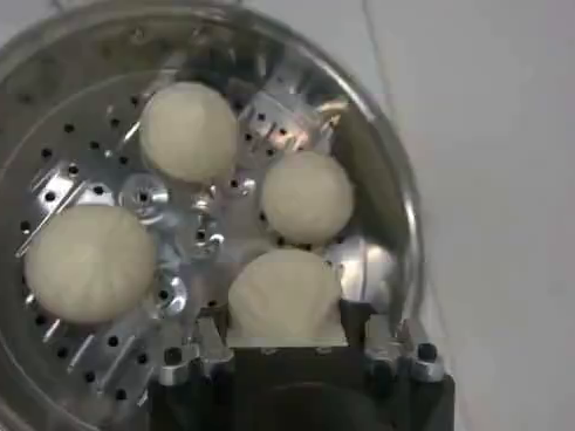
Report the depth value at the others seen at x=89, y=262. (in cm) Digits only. 20.6
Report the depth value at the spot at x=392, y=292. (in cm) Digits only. 27.3
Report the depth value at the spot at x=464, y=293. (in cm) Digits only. 50.4
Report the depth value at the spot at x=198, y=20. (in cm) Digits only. 26.7
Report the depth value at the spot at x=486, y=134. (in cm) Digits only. 50.0
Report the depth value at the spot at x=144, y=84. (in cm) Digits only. 30.5
